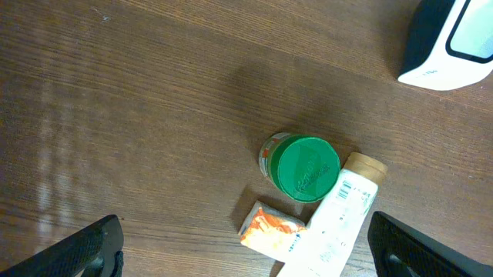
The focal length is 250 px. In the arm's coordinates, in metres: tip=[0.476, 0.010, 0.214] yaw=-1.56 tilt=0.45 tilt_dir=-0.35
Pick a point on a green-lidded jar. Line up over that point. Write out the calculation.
Green-lidded jar: at (298, 158)
Where the gripper would land: (216, 159)
Offset right in the picture ≈ 0.075 m
Offset up in the picture ≈ 0.011 m
Picture right, in the arm's axes = (cos(yaw), sin(yaw)) = (cos(-1.56), sin(-1.56)) = (0.011, -1.000)
Picture up, in the arm's axes = (-sin(yaw), cos(yaw)) = (1.000, 0.011)
Move = offset right × picture right + offset up × picture up = 0.075 × (0.011, -1.000) + 0.011 × (1.000, 0.011) = (0.012, -0.075) m
New position = tip + move = (0.476, 0.010) + (0.012, -0.075) = (0.488, -0.065) m
Length of the move = √(0.012² + (-0.075)²) = 0.076 m
Lined up already (within 0.02 m)? 0.076 ≥ 0.02, so no
